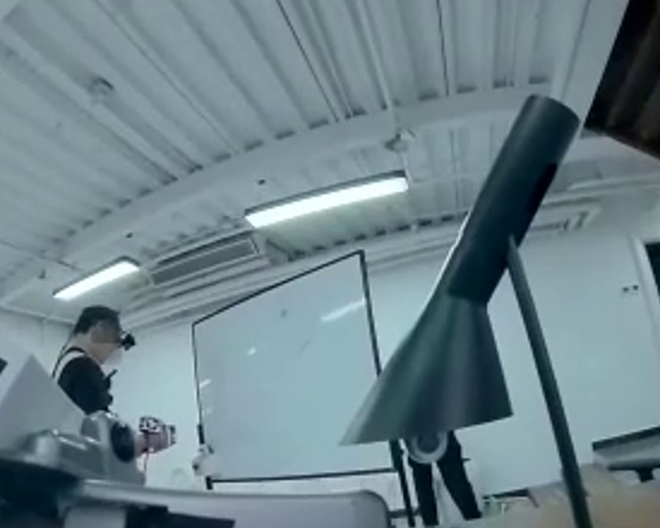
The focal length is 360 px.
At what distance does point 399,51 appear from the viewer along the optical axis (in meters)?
1.998

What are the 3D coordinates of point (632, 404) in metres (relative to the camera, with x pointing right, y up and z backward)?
(2.844, -1.264, -2.482)

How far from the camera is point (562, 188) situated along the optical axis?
271.6cm

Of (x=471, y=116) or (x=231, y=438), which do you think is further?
(x=471, y=116)

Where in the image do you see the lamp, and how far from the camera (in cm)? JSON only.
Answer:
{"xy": [452, 342], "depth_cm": 22.9}

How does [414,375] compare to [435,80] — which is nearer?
[414,375]

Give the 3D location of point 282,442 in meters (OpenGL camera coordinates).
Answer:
(-0.250, -0.783, -1.551)

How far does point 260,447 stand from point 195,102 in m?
1.979

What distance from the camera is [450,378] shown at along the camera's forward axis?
0.214 meters

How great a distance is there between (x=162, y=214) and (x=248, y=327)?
150.4 centimetres

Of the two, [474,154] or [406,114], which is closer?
[406,114]

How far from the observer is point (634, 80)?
5.450 ft

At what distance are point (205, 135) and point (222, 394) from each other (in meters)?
1.666

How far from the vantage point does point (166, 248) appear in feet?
12.313

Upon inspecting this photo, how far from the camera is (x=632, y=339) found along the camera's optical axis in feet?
8.819

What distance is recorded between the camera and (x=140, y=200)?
9.709ft

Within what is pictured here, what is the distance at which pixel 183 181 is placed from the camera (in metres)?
2.819

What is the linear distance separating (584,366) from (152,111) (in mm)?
3987
